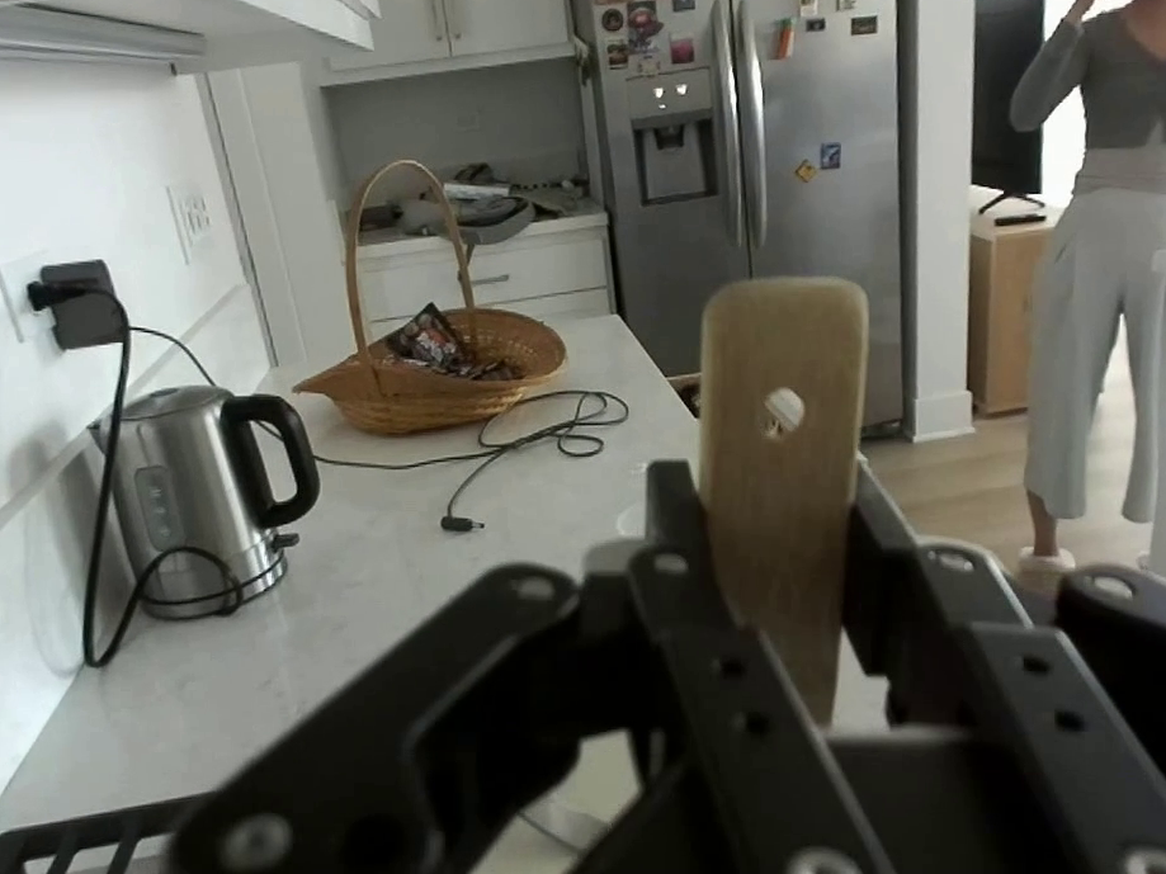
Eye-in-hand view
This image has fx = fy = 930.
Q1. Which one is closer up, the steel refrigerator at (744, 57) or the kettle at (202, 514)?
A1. The kettle is in front.

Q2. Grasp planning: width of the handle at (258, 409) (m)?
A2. Probably around 0.073 meters.

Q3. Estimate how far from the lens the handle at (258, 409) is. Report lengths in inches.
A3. About 33.4 inches from the camera.

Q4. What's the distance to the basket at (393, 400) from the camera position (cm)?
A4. Around 118.5 centimeters.

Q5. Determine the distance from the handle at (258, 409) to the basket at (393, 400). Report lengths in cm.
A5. My estimate is 34.1 centimeters.

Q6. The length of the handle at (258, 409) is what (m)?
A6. I'd guess 0.123 meters.

